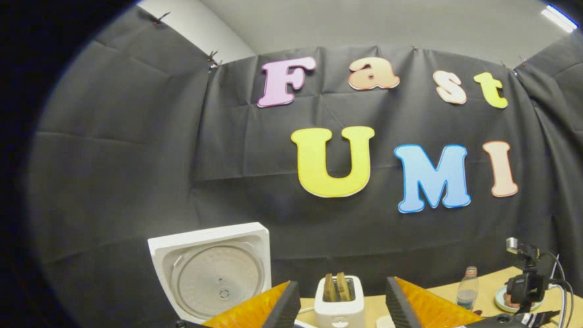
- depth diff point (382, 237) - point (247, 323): 668 mm
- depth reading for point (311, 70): 1001 mm
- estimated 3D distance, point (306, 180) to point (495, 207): 882 mm
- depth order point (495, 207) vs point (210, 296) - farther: point (495, 207)
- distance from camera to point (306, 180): 877 mm
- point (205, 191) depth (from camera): 972 mm
